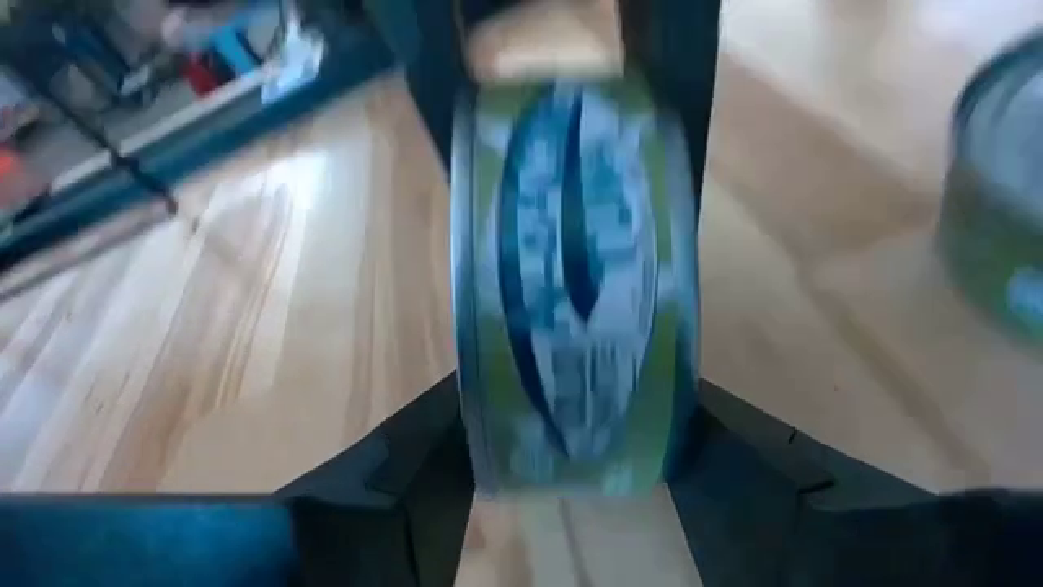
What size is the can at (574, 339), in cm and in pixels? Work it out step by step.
Actual size ≈ 6.1 cm
Opposite edges: (574, 80), (574, 488)
Size in pixels = 488 − 80 = 408 px
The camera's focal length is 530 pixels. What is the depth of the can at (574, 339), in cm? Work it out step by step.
Depth = focal length × actual size / size in pixels = 530 × 6.1 / 408 = 7.9 cm
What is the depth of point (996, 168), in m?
0.105
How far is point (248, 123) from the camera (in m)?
0.385
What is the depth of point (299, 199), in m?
0.298
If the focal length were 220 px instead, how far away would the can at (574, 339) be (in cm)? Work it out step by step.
Depth = focal length × actual size / size in pixels = 220 × 6.1 / 408 = 3.3 cm
